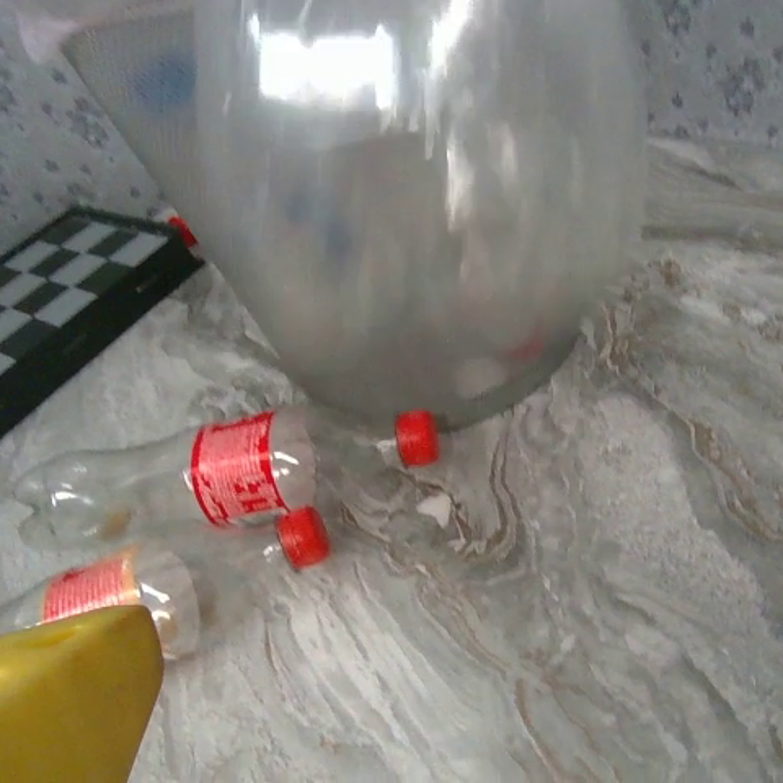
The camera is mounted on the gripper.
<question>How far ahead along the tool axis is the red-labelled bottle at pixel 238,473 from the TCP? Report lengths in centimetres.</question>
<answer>21.5 centimetres</answer>
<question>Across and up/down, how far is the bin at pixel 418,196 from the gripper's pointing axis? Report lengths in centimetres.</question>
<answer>2.1 centimetres left, then 3.4 centimetres up</answer>
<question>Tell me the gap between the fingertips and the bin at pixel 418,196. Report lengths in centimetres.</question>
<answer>20.2 centimetres</answer>
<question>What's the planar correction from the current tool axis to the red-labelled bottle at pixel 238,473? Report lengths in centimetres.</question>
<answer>12.1 centimetres left, then 10.9 centimetres down</answer>
